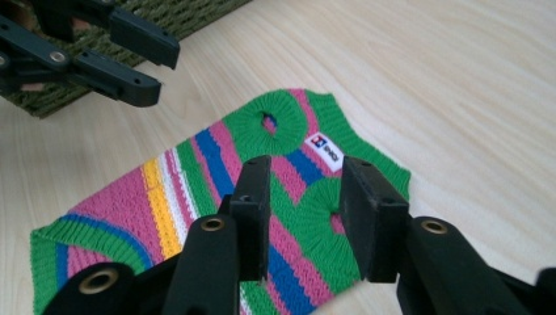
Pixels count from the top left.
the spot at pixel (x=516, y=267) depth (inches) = 6.4
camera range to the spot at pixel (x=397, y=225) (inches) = 2.9
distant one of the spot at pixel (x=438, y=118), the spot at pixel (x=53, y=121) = spot at pixel (x=53, y=121)
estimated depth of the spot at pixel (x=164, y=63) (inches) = 7.0
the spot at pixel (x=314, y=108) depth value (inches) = 9.0
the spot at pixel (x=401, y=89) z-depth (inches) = 9.2
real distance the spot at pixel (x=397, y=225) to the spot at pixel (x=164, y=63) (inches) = 6.4
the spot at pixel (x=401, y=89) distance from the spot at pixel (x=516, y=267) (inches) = 5.6
